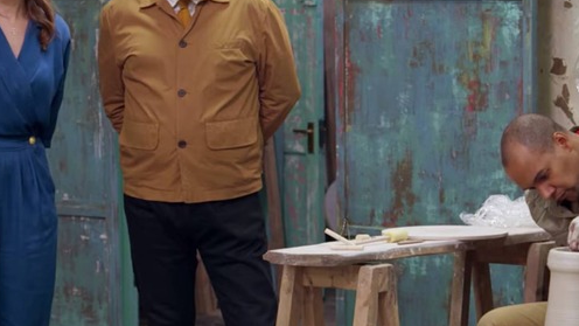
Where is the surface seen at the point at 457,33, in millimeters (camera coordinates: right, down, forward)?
(603, -467, 5383)

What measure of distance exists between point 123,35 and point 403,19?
3.87ft

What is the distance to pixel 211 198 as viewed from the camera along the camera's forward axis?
467cm

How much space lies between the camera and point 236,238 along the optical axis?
15.4 ft

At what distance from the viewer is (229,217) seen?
15.4 ft

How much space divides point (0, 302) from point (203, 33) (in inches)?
40.6

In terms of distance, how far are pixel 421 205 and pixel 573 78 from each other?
73 cm

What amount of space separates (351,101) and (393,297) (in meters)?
1.51

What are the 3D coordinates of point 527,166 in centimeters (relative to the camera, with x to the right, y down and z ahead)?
(63, 1, 398)

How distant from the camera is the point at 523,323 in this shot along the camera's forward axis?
4208 millimetres

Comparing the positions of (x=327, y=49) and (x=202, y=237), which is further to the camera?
(x=327, y=49)

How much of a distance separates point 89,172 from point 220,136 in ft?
6.25

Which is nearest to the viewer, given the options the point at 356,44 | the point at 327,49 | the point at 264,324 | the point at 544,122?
the point at 544,122

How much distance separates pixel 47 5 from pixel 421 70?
60.1 inches

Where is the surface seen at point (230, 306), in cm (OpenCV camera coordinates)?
(-19, 45, 474)

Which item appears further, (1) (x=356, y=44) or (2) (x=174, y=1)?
(1) (x=356, y=44)

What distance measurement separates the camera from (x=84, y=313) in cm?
659

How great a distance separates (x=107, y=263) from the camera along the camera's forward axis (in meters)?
6.48

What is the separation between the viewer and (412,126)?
5.50 meters

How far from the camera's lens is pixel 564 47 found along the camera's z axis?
5311 millimetres

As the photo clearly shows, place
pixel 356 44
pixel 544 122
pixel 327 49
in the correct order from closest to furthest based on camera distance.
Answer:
pixel 544 122, pixel 356 44, pixel 327 49

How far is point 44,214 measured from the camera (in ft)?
14.8
